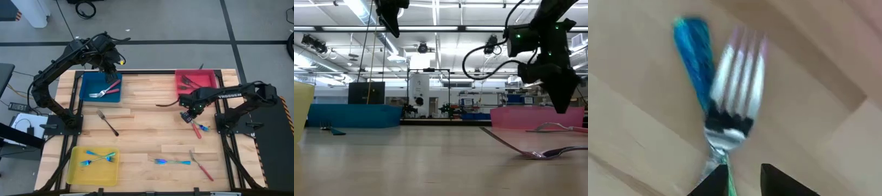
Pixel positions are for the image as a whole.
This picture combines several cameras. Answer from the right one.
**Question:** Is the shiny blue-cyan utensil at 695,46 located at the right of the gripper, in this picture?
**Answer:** no

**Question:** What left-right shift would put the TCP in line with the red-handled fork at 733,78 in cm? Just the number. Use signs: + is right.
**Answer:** -0.6

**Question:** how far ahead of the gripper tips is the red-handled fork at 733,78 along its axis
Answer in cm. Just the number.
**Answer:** 3.3

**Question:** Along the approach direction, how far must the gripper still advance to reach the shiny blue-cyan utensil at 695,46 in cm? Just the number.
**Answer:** 3.9

